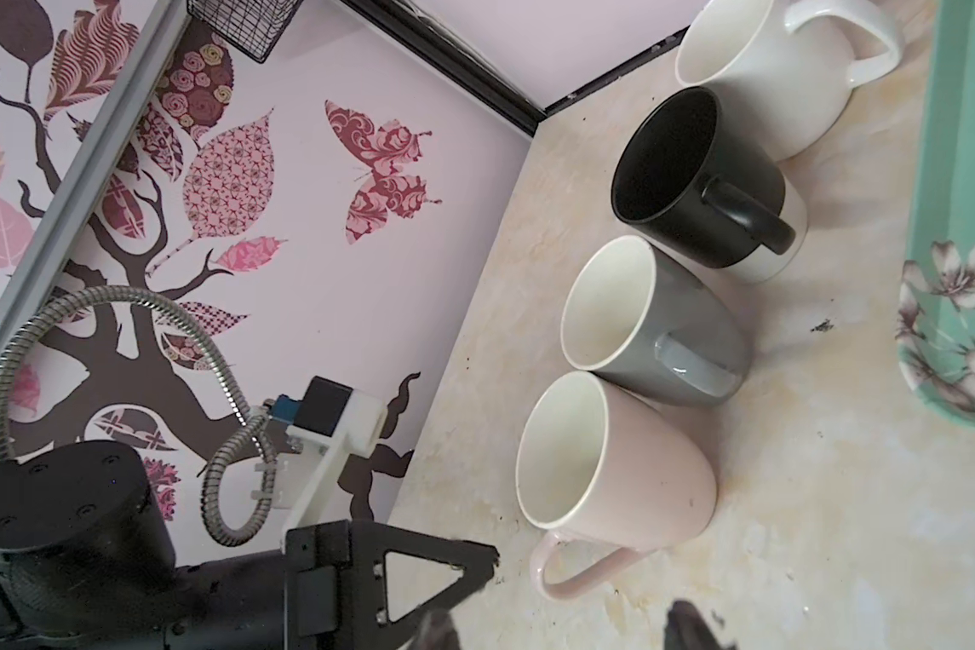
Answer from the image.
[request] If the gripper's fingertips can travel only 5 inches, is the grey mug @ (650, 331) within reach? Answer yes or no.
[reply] No
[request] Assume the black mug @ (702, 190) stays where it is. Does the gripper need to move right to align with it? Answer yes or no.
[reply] Yes
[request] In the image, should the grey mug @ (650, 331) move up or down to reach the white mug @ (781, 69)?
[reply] up
